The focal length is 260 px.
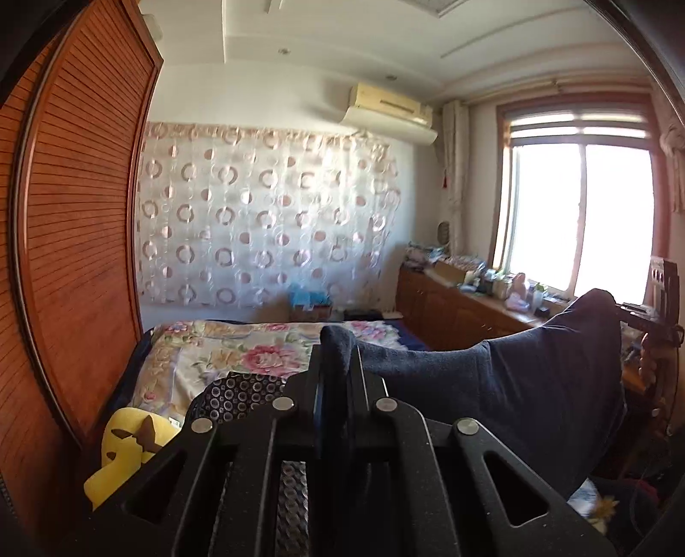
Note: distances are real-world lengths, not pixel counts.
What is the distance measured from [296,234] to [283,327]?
952mm

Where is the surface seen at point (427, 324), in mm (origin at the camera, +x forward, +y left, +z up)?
(2164, -776, -310)

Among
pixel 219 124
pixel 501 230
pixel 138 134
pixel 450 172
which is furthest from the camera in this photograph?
pixel 450 172

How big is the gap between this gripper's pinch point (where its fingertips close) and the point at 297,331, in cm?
135.7

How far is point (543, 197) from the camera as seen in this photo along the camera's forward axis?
60.95 inches

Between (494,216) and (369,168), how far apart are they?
1190mm

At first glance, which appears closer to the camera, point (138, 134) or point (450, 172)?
point (138, 134)

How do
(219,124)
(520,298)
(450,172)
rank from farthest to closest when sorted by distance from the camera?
(450,172), (219,124), (520,298)

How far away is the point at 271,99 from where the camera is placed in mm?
1794

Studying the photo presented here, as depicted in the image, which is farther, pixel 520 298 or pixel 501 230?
pixel 501 230

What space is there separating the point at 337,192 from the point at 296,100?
3.050 feet

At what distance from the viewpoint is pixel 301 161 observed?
2001mm

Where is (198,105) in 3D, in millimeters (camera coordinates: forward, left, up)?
(1604, 1164, 1531)

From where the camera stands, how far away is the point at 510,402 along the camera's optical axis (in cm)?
14.1

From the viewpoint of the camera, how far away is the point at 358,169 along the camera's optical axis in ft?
7.125

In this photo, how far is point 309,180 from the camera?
2.064 meters

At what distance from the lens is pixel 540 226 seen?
63.44 inches

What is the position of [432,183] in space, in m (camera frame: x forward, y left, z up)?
(2.470, -0.983, 1.079)

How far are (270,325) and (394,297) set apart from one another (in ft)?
4.911

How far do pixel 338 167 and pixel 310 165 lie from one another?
0.246m

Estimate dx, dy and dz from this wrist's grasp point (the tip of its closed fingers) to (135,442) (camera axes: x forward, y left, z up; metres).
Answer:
(0.202, 0.392, -0.265)

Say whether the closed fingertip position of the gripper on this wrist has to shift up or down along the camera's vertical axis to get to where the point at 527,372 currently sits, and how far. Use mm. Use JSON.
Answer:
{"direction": "down", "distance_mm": 30}

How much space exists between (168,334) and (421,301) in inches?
77.41

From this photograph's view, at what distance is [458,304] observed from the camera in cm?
184.3

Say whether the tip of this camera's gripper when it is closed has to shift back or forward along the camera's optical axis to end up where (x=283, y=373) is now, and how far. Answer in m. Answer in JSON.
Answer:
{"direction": "forward", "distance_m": 0.949}

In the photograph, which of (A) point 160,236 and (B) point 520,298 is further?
(A) point 160,236

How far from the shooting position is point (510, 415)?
0.134 metres
